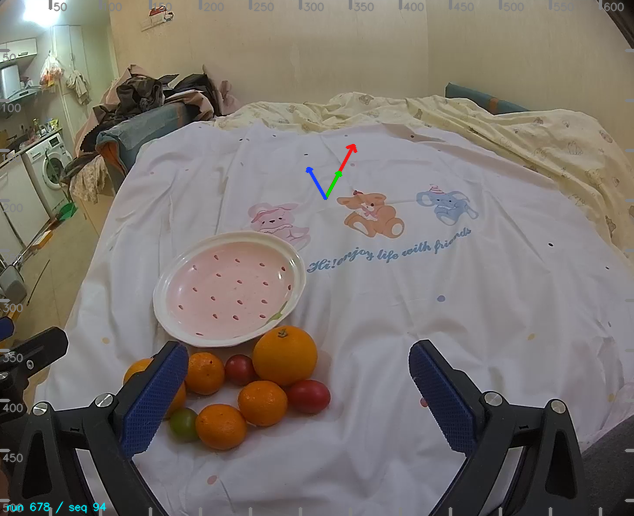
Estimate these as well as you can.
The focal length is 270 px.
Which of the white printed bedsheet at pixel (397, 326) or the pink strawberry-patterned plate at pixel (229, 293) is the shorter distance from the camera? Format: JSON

{"answer": "white printed bedsheet"}

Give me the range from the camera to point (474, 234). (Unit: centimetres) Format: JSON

{"answer_cm": 37.6}

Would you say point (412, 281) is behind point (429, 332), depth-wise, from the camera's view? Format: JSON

{"answer": true}

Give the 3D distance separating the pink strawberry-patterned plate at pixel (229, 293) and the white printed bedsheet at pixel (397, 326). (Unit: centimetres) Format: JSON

{"answer_cm": 21.3}

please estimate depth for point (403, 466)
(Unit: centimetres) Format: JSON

{"answer_cm": 16.3}

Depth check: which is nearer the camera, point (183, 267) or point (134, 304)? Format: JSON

{"answer": "point (134, 304)"}

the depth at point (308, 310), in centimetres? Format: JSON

{"answer_cm": 31.0}

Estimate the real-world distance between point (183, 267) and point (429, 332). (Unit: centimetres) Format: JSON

{"answer_cm": 33.3}

